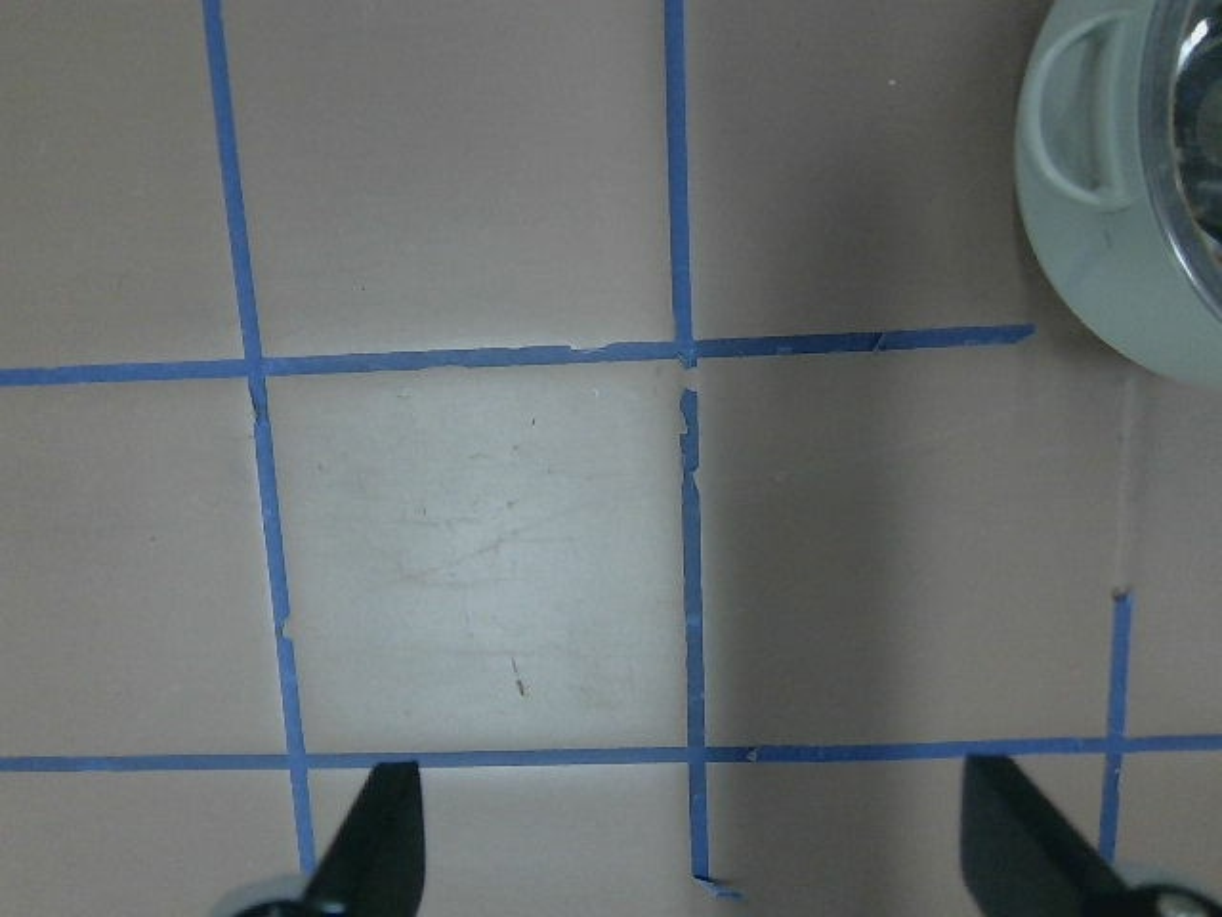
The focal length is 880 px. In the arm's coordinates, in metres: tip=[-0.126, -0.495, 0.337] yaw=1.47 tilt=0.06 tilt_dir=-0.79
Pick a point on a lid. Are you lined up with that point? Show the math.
Lid: pixel (1186, 205)
Going straight down, the gripper lands at: (662, 470)
Error right in the picture ~ 0.203 m
Error up in the picture ~ 0.126 m
Picture right, in the arm's axes = (cos(yaw), sin(yaw)) = (cos(1.47), sin(1.47)) = (0.101, 0.995)
Picture up, in the arm's axes = (-sin(yaw), cos(yaw)) = (-0.995, 0.101)
Move = error right * picture right + error up * picture up = 0.203 * (0.101, 0.995) + 0.126 * (-0.995, 0.101) = (-0.105, 0.215) m
New position = tip + move = (-0.126, -0.495) + (-0.105, 0.215) = (-0.231, -0.280) m
Distance to move = sqrt((-0.105)**2 + 0.215**2) = 0.239 m
Lined up (within 0.02 m)? 0.239 >= 0.02, so no
